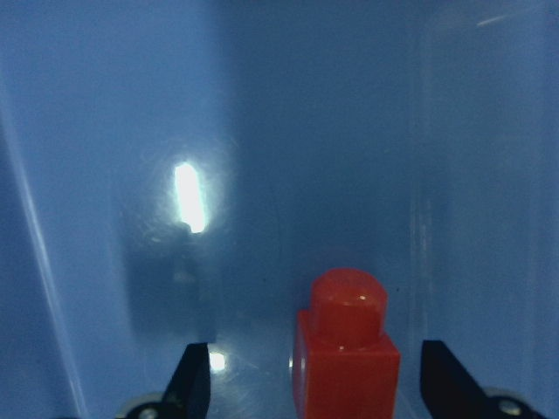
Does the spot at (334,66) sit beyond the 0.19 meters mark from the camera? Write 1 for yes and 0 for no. 0
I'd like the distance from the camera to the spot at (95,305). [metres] Approximately 0.154 meters
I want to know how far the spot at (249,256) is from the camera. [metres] Approximately 0.156 meters
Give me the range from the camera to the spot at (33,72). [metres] Approximately 0.134 meters
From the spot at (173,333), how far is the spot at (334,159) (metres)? Approximately 0.092 meters
